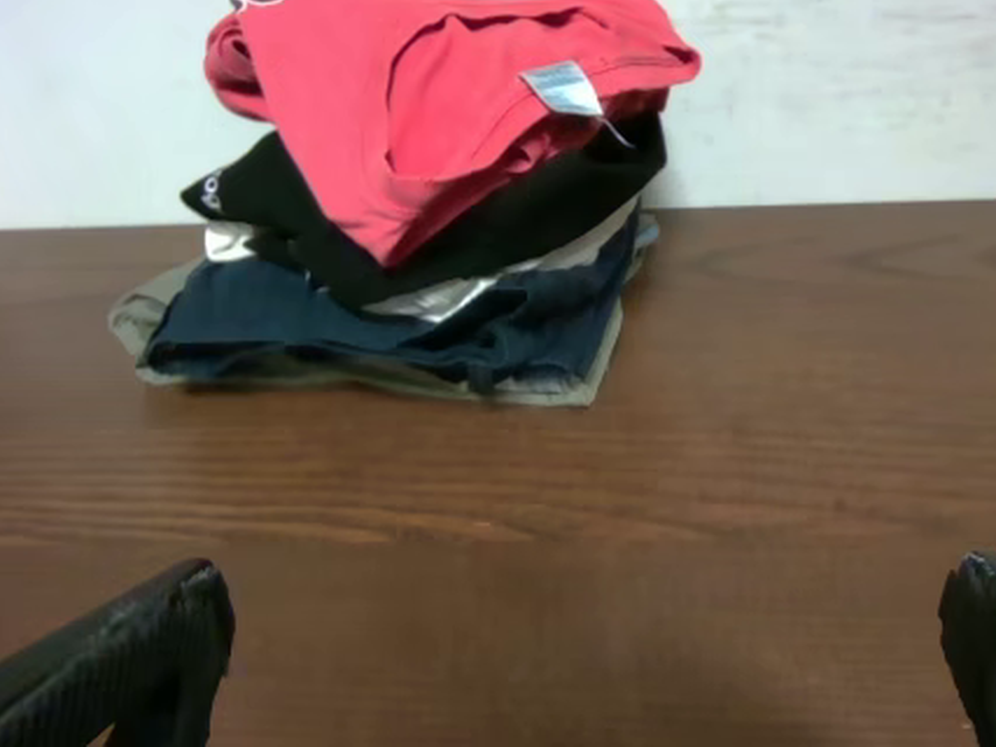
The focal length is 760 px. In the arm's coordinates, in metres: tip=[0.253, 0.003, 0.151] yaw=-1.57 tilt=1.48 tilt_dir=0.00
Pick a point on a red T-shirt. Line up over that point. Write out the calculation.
Red T-shirt: pixel (379, 68)
Spot straight below the gripper: below the image
Error right in the image ≈ -0.101 m
Error up in the image ≈ 0.307 m
Image right, in the arm's axes = (cos(yaw), sin(yaw)) = (cos(-1.57), sin(-1.57)) = (0.001, -1.000)
Image up, in the arm's axes = (-sin(yaw), cos(yaw)) = (1.000, 0.001)
Move = error right × image right + error up × image up = -0.101 × (0.001, -1.000) + 0.307 × (1.000, 0.001) = (0.307, 0.101) m
New position = tip + move = (0.253, 0.003) + (0.307, 0.101) = (0.560, 0.104) m
Length of the move = √(0.307² + 0.101²) = 0.323 m
Lined up before moving (within 0.02 m)? 0.323 ≥ 0.02, so no
